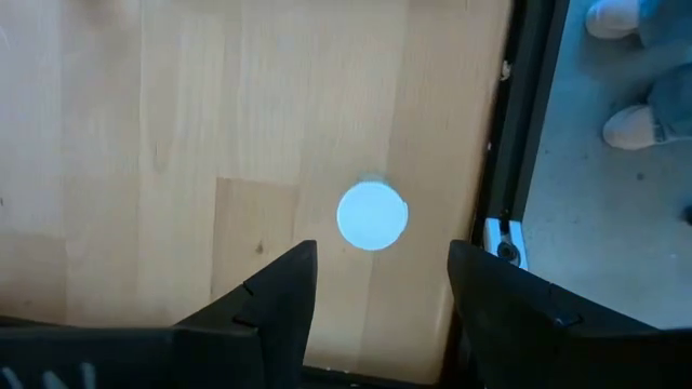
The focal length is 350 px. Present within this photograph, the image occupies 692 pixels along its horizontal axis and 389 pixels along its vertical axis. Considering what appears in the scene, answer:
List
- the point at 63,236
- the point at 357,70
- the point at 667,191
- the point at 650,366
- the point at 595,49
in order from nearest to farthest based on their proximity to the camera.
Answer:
1. the point at 650,366
2. the point at 357,70
3. the point at 63,236
4. the point at 595,49
5. the point at 667,191

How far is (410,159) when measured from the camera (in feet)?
0.631

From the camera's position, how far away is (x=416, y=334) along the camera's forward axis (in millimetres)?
209

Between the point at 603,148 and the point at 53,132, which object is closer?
the point at 53,132

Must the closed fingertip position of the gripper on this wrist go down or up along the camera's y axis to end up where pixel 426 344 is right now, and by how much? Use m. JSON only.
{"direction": "down", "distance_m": 0.069}

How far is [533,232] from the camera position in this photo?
1.079m

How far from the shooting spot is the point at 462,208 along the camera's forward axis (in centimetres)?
19.5

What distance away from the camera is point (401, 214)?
133mm

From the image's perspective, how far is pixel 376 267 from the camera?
0.204m

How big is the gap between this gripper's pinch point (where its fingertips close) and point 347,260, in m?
0.097

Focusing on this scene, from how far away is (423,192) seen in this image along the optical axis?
19.5 cm

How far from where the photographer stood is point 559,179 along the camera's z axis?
1041 mm

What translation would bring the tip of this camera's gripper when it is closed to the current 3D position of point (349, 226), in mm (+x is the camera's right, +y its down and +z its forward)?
(-10, -8, 27)

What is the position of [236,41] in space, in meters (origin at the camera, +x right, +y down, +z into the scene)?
(-0.061, -0.085, 0.188)

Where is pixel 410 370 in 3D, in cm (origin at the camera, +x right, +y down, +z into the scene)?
(3.7, 10.6, 21.3)

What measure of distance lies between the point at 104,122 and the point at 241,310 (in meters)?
0.196

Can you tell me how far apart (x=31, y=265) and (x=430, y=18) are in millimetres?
281

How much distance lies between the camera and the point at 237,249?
20.8 centimetres

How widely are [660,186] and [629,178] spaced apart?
0.290ft

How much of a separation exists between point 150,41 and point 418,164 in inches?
6.41

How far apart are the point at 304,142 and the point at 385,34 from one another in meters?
0.071

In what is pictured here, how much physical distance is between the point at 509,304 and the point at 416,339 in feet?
0.509

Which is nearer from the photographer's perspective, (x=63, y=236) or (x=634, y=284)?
(x=63, y=236)

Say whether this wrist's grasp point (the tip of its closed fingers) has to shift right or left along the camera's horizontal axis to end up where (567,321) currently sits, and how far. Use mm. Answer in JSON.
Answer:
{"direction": "right", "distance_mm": 27}

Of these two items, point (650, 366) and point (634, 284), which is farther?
point (634, 284)

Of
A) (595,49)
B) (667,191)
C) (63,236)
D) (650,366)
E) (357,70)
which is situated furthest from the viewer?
(667,191)

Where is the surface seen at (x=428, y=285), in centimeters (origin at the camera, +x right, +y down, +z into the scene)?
(4.6, 5.1, 20.4)
